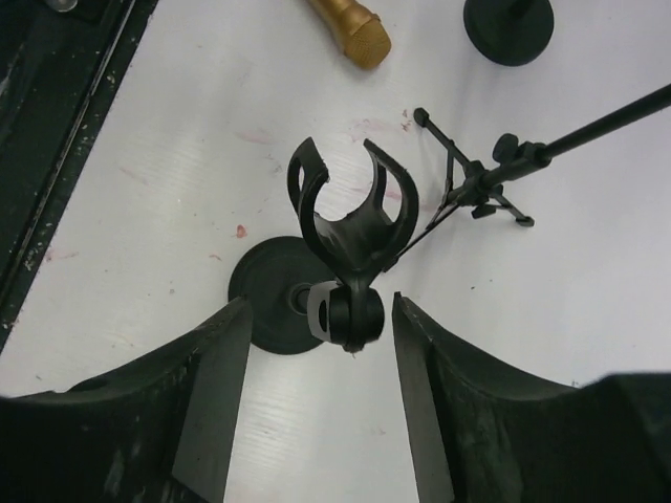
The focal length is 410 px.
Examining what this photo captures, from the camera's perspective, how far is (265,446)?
0.40m

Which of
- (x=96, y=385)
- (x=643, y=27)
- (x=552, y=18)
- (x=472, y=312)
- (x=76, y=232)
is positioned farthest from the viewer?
(x=643, y=27)

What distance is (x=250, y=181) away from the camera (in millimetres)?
415

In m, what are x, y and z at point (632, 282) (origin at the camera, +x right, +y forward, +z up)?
(0.353, 0.488, -0.034)

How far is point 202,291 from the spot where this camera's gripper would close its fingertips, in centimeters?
27.8

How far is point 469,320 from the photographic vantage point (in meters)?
0.45

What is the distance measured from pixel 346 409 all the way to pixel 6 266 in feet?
1.13

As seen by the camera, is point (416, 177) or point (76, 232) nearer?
point (76, 232)

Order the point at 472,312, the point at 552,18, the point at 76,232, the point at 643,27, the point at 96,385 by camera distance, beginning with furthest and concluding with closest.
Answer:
the point at 643,27 > the point at 552,18 > the point at 472,312 > the point at 76,232 > the point at 96,385

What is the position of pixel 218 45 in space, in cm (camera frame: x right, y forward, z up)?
(-12.4, 42.1, 21.5)

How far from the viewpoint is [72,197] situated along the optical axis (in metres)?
0.38

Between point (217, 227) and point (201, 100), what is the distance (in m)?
0.13

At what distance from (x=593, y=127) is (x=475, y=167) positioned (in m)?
0.13

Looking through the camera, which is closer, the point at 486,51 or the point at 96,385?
the point at 96,385

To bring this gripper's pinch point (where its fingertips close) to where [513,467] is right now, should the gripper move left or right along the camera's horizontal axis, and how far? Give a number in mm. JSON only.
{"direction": "right", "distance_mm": 30}

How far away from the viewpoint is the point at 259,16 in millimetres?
432

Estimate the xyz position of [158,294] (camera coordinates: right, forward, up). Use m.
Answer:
(-0.171, 0.389, -0.039)

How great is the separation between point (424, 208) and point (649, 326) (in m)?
0.31

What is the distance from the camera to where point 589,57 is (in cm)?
50.5

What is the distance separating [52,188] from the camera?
384mm

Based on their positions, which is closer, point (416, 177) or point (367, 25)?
point (367, 25)

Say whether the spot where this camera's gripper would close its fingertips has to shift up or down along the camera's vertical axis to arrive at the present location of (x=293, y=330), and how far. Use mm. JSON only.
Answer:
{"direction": "down", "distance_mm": 55}

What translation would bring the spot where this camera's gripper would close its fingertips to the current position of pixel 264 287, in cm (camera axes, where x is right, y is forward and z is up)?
(-6.5, 24.9, -1.3)

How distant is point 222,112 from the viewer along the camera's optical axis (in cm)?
41.6

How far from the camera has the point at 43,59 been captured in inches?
15.29

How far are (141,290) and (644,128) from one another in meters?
0.61

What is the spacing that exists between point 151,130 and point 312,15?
0.21 metres
